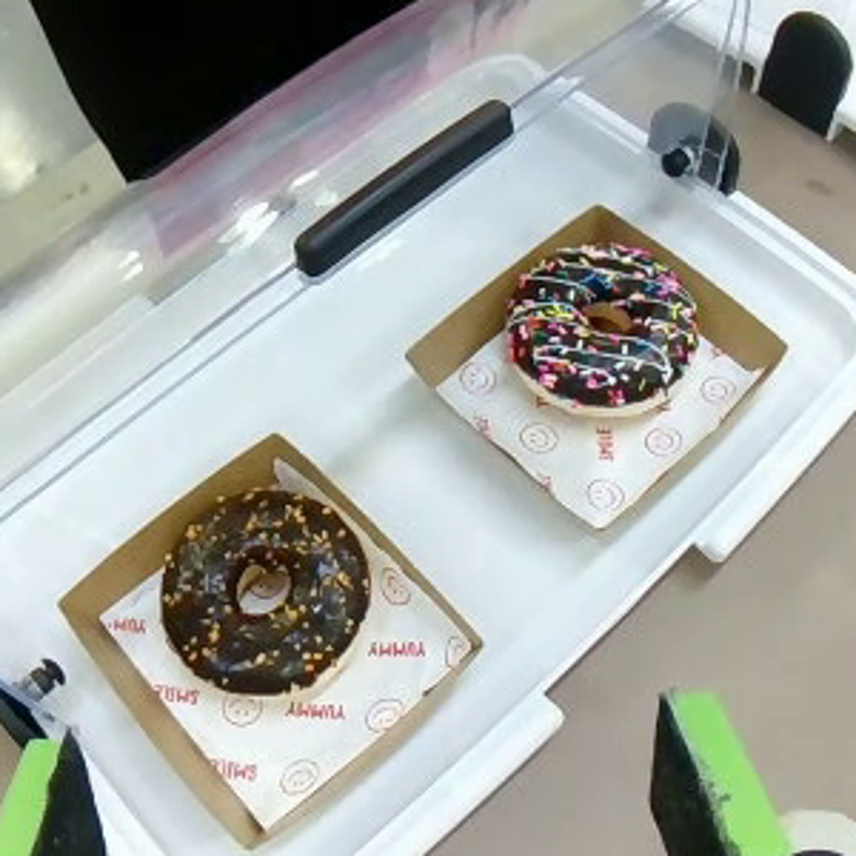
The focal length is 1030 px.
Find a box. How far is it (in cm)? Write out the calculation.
Position in the image: (132, 563)
Edge pixels: (161, 511), (375, 760)
Size in the image = √((375 − 161)² + (760 − 511)²) = 328 px
Actual size ≈ 14.7 cm
Depth = focal length × actual size ÷ size in the image = 1030 × 14.7 ÷ 328 = 46.2 cm
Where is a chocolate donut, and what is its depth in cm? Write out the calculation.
Position in the image: (266, 529)
Edge pixels: (164, 592), (369, 592)
Size in the image = 369 − 164 = 205 px
Actual size ≈ 9.0 cm
Depth = focal length × actual size ÷ size in the image = 1030 × 9.0 ÷ 205 = 45.2 cm
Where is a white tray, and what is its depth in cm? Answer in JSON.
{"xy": [309, 366], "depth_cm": 52.6}
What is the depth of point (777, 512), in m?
0.469
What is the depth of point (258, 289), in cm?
32.6
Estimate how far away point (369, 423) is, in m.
0.506
